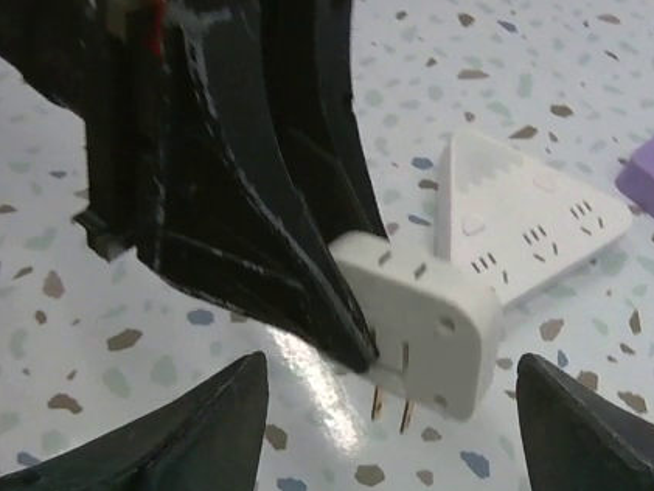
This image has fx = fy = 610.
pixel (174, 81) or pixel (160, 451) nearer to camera Pixel (160, 451) is the nearer one.
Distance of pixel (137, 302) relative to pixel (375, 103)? They're about 0.237 m apart.
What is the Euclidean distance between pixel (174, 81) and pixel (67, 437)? Best guess: 0.254 m.
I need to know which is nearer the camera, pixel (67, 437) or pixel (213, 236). Should be pixel (213, 236).
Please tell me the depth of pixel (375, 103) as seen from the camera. I'd say 0.491 m.
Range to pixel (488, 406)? 0.347 m or so.
